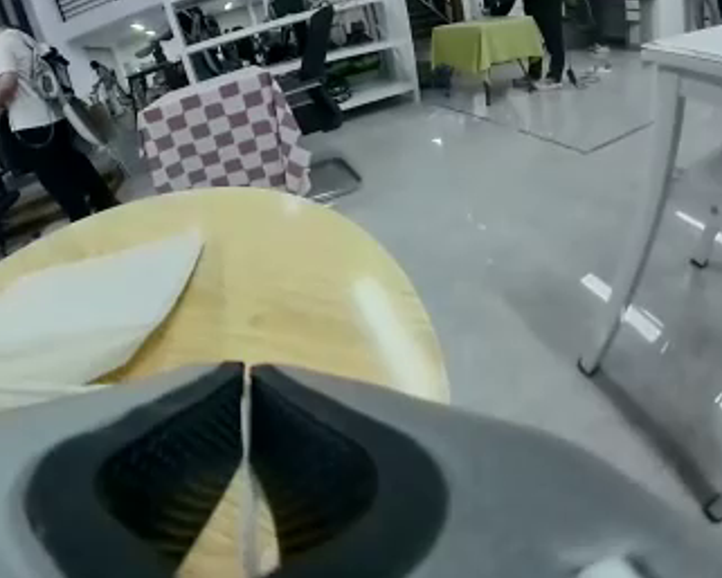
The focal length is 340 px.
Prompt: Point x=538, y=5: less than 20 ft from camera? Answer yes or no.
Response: Yes.

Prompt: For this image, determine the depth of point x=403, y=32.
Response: 9.0 ft.

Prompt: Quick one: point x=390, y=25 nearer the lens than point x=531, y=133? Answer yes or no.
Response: No.

